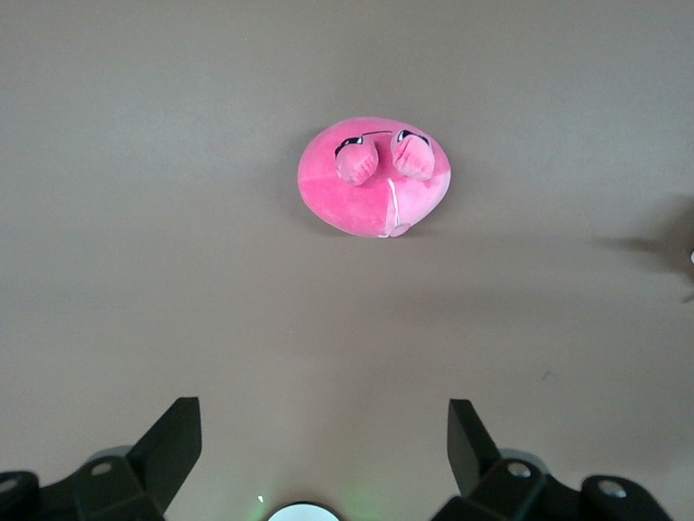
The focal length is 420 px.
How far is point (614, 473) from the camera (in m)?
0.702
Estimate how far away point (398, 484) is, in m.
0.703
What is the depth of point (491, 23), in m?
0.568
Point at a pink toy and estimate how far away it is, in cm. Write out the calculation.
Location: (374, 177)
Endpoints: (309, 144), (434, 206)
Size in pixels = sqrt((434 - 309)^2 + (206 - 144)^2) = 140 px
Physical size ≈ 17.2 cm
Depth = focal length * physical size / size in pixels = 420 * 17.2 / 140 = 51.6 cm
